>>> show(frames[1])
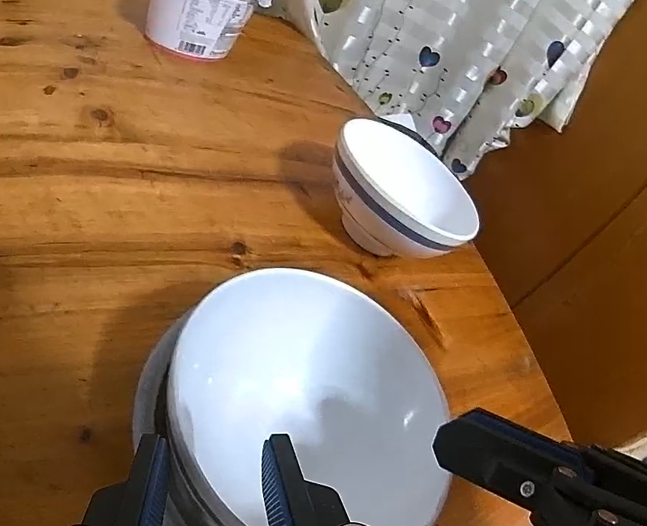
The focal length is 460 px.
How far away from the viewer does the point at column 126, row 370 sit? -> 17.9 cm or so.
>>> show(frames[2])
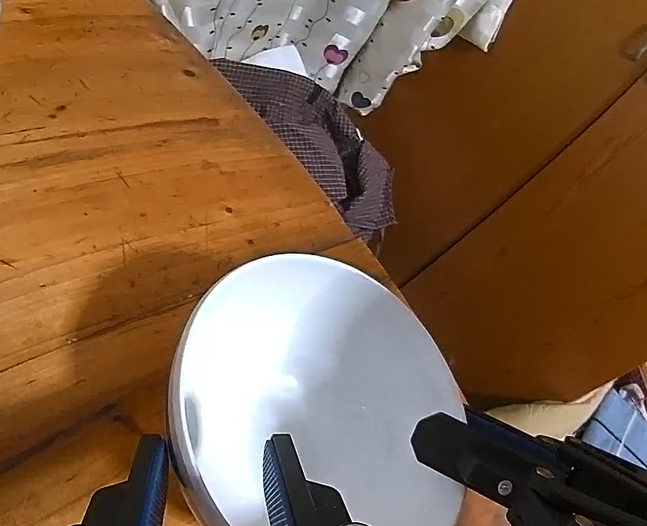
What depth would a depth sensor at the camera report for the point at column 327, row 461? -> Maybe 16.0 cm.
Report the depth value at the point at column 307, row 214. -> 28.0 cm.
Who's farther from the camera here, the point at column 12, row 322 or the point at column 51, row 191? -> I'd go with the point at column 51, row 191.
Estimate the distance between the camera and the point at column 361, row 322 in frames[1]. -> 19.1 cm.
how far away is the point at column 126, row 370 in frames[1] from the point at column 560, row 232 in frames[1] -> It comes to 98.9 cm.
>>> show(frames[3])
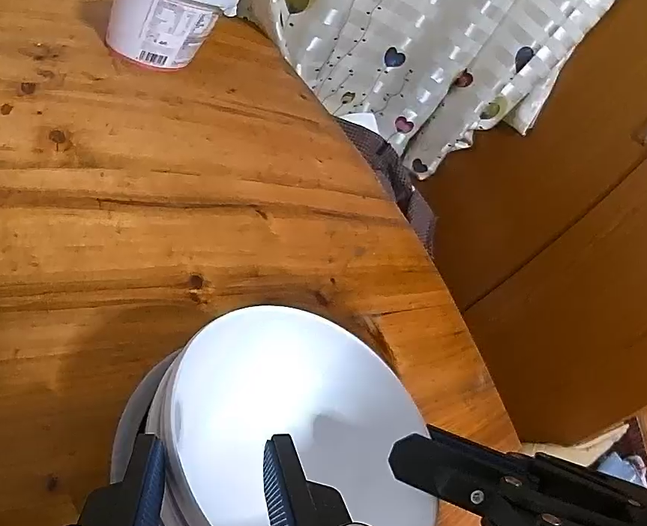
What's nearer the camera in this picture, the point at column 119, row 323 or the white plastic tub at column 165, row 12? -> The point at column 119, row 323.
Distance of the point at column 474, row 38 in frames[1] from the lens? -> Looks like 83.8 cm.
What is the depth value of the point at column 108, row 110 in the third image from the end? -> The depth is 28.8 cm.
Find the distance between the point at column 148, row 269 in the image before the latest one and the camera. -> 19.3 cm or so.
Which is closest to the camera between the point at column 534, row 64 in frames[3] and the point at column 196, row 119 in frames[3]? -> The point at column 196, row 119 in frames[3] is in front.
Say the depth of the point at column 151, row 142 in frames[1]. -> Maybe 28.7 cm.
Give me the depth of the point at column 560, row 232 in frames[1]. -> 93.9 cm or so.
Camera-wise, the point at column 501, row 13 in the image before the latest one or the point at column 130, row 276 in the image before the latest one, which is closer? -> Should be the point at column 130, row 276 in the image before the latest one.
